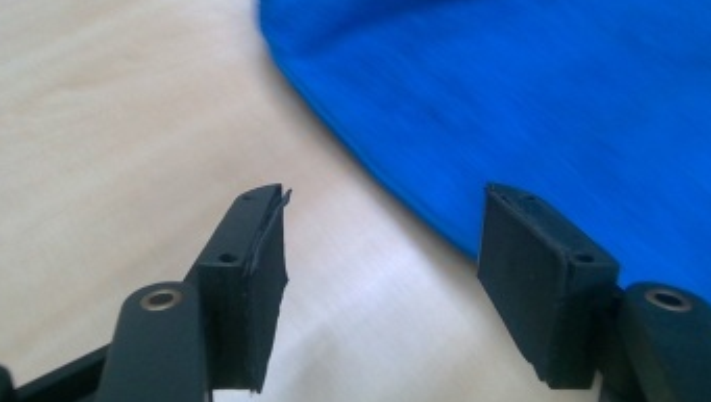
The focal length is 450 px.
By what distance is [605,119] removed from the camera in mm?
196

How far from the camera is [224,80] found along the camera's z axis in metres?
0.207

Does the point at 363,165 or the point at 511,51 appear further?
the point at 511,51

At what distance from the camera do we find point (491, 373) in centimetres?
14.6

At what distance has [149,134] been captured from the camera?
0.190m

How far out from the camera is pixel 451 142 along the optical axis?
190mm

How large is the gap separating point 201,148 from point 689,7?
0.252m

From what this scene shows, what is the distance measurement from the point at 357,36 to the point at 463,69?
54 millimetres

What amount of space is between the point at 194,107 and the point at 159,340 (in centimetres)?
15.9

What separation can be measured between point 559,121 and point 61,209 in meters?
0.206

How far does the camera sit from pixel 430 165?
0.603 feet

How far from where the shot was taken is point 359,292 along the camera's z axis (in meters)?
0.158

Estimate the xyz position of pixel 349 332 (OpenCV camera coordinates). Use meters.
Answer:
(-0.002, 0.044, 0.151)

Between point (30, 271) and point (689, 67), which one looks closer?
point (30, 271)

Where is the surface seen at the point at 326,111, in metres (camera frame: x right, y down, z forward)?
(-0.013, -0.039, 0.195)

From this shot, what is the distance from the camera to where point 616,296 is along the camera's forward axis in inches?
2.83

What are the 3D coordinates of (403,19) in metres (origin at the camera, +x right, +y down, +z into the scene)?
(0.024, -0.091, 0.227)

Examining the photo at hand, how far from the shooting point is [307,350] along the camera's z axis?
148 mm

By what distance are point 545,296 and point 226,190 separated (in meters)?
0.131

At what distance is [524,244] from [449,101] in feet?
0.415

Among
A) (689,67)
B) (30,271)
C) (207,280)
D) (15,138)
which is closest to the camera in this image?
(207,280)

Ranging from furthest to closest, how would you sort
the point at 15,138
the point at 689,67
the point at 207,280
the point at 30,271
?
the point at 689,67
the point at 15,138
the point at 30,271
the point at 207,280

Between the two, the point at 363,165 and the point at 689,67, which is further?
the point at 689,67
